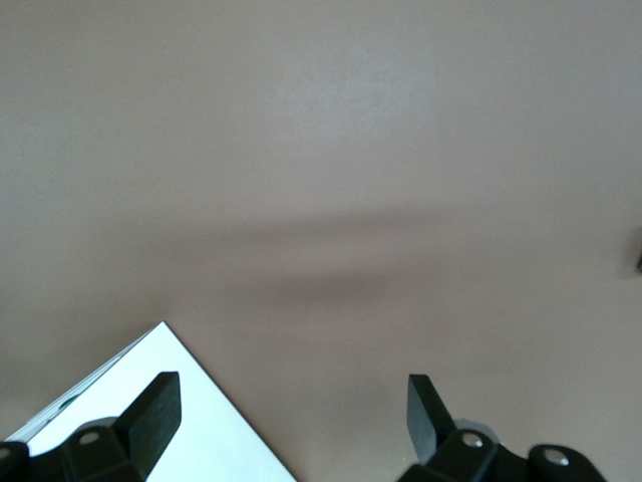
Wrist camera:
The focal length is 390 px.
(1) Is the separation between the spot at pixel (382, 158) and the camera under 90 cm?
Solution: yes
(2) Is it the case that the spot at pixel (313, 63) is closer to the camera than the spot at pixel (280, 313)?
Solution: yes
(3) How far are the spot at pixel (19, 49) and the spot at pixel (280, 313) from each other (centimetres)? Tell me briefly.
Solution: Between the spot at pixel (19, 49) and the spot at pixel (280, 313), the distance is 44.9 cm.
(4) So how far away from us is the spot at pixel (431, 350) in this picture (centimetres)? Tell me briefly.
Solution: The estimated depth of the spot at pixel (431, 350) from the camera is 52.3 cm.
